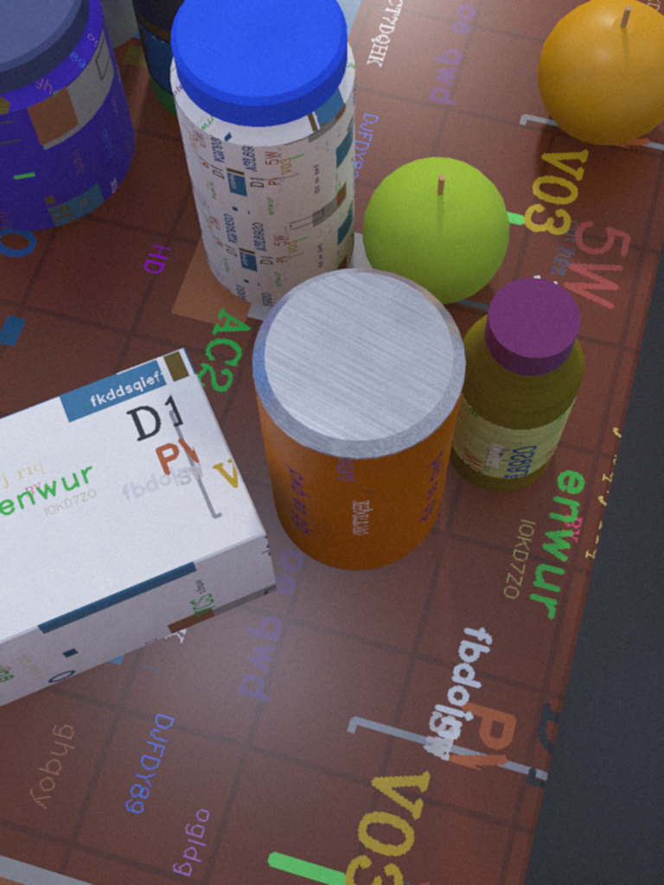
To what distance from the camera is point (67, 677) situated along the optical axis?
457 millimetres

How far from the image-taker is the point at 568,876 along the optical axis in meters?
1.31

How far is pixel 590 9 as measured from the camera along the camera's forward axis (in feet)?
1.68

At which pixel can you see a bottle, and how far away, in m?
(517, 385), 0.410 m

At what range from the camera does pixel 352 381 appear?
1.214 feet

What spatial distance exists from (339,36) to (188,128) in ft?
0.20

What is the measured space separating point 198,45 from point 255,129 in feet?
0.11

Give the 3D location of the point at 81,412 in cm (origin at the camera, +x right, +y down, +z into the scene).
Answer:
(-8.8, -1.0, 42.7)

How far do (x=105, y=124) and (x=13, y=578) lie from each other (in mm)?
203

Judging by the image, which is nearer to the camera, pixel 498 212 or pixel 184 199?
pixel 498 212

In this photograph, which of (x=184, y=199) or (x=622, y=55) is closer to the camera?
(x=622, y=55)

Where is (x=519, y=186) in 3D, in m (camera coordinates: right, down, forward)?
(0.083, -0.114, 0.543)

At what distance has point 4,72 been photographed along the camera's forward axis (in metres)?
0.45

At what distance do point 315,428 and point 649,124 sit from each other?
0.25 metres

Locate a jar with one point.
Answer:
[268, 138]

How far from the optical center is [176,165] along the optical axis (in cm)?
55.0

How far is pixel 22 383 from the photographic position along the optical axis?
508mm

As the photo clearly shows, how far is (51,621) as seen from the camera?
398 millimetres

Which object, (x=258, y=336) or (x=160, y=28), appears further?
(x=160, y=28)
